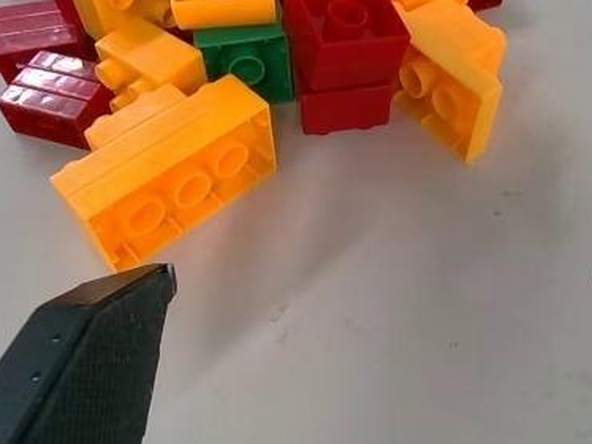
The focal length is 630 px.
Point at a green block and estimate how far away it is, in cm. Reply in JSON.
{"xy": [250, 59], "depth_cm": 19.7}
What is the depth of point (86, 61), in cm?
21.2
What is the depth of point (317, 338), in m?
0.172
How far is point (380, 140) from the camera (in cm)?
21.4
